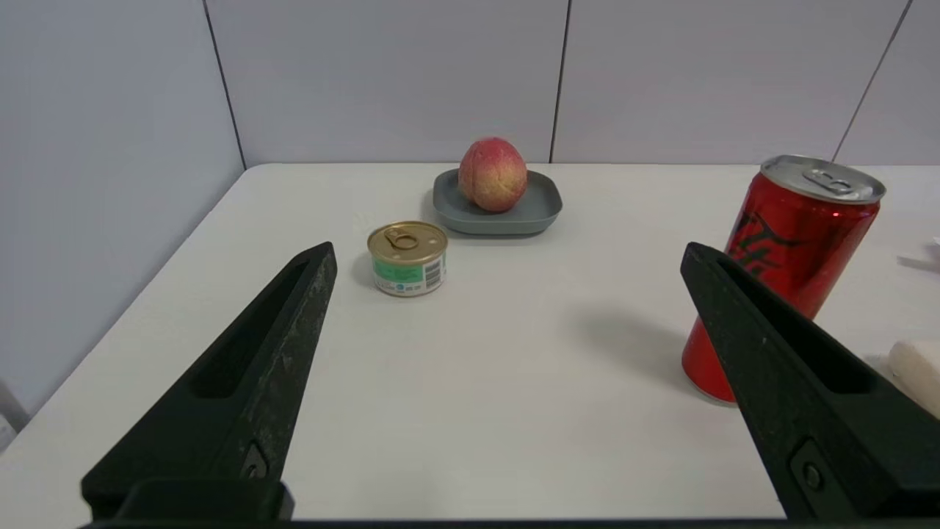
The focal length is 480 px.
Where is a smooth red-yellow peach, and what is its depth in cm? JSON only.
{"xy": [493, 175], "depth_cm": 47.0}
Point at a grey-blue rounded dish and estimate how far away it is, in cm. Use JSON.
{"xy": [540, 213], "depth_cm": 49.8}
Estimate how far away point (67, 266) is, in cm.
31.7
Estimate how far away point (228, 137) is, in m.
0.574
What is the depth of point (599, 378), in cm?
31.5
